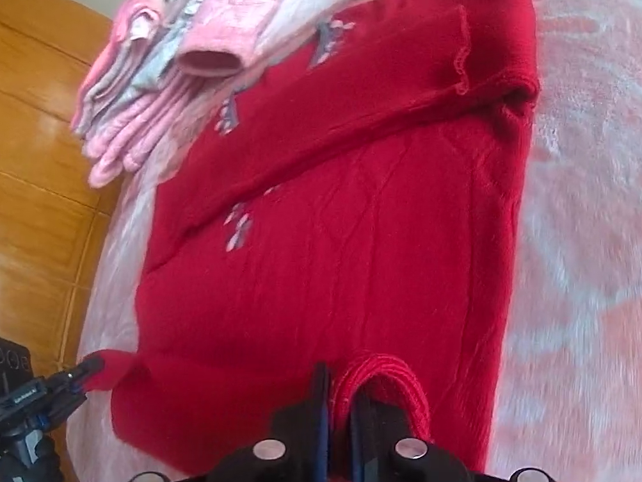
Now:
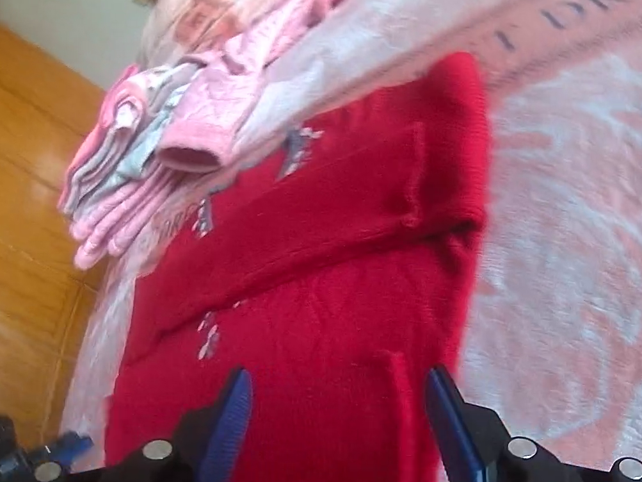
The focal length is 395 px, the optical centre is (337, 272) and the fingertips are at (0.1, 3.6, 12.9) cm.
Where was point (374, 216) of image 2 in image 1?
[420, 90]
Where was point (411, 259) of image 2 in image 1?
[461, 129]
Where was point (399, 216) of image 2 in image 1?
[447, 87]
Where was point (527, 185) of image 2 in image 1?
[575, 63]
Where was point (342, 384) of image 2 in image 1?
[390, 257]
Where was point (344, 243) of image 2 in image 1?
[389, 115]
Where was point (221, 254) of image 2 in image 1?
[250, 144]
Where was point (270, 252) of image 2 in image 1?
[305, 134]
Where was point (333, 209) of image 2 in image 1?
[375, 87]
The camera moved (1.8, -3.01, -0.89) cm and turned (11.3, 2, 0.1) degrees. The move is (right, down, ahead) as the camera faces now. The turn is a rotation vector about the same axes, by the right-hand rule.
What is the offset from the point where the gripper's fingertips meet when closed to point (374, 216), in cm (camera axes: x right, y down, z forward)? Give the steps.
In image 1: (420, 90)
Lens distortion: too large to triangulate
Estimated depth ≈ 24.1 cm
Right of the camera = (x - centre x) * depth / focal length = (374 - 337) * 24.1 / 395 = 2.3 cm
Down from the camera = (y - centre y) * depth / focal length = (216 - 272) * 24.1 / 395 = -3.4 cm
From the fingertips = (right, down, depth) - fingertips = (2.3, -3.4, 24.1) - (0.1, 3.6, 12.9) = (2.2, -7.0, 11.2) cm
Between the fingers? no
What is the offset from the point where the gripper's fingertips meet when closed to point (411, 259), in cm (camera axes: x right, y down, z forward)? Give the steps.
In image 1: (461, 129)
Lens distortion: too large to triangulate
Estimated depth ≈ 21.9 cm
Right of the camera = (x - centre x) * depth / focal length = (411 - 337) * 21.9 / 395 = 4.1 cm
Down from the camera = (y - centre y) * depth / focal length = (259 - 272) * 21.9 / 395 = -0.7 cm
From the fingertips = (right, down, depth) - fingertips = (4.1, -0.7, 21.9) - (0.1, 3.6, 12.9) = (4.0, -4.3, 9.0) cm
Between the fingers? no
